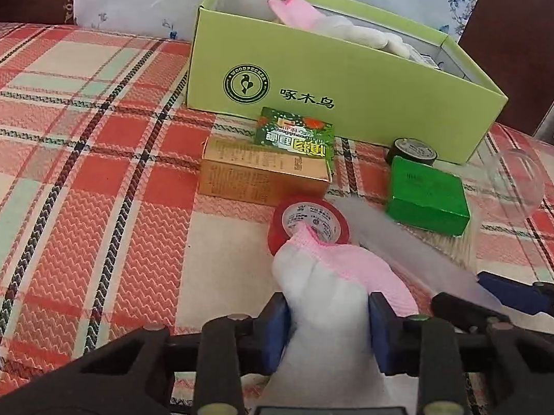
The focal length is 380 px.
Query: Before I do anything, I need to know how wide the brown box seen at [242, 172] is.
Result: 35 mm
Query: If I'm looking through this camera, how far away is the small green packet seen at [282, 130]?
Result: 281 mm
Query: Figure out the length of the brown box seen at [242, 172].
Result: 80 mm
Query: Is it the green box seen at [250, 62] or the brown box seen at [242, 172] that's farther from the camera?
Result: the green box
